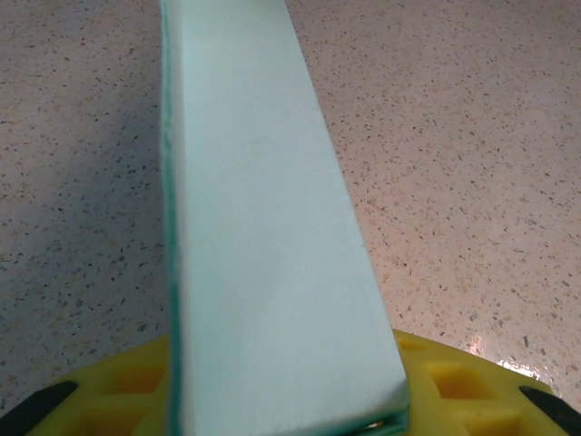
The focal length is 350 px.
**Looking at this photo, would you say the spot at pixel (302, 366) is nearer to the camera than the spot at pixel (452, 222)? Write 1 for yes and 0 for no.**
1

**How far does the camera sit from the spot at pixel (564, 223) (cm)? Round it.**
Looks like 22 cm.

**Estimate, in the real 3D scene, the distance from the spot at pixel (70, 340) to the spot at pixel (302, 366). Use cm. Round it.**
Somewhere around 15 cm.

